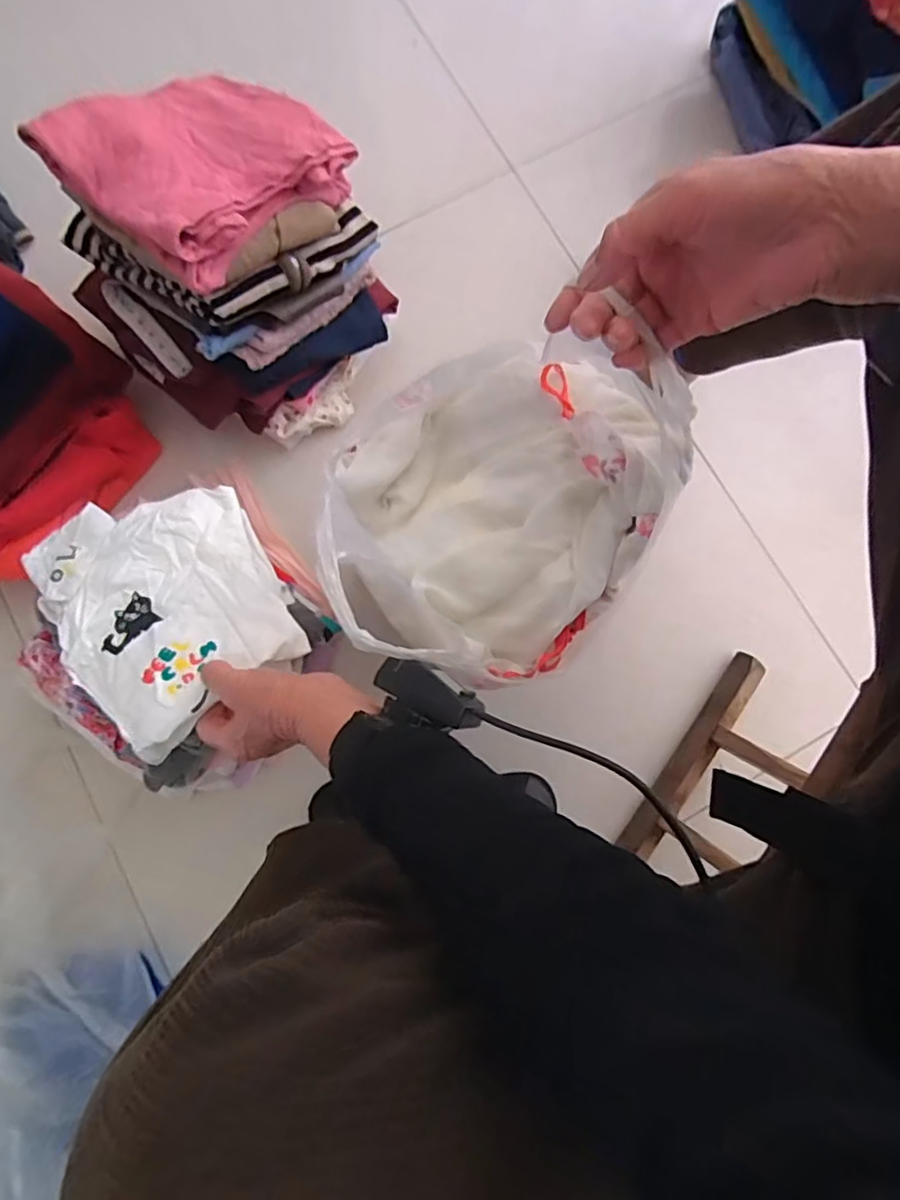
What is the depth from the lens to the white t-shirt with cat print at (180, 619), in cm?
52.9
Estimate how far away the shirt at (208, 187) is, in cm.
51.7
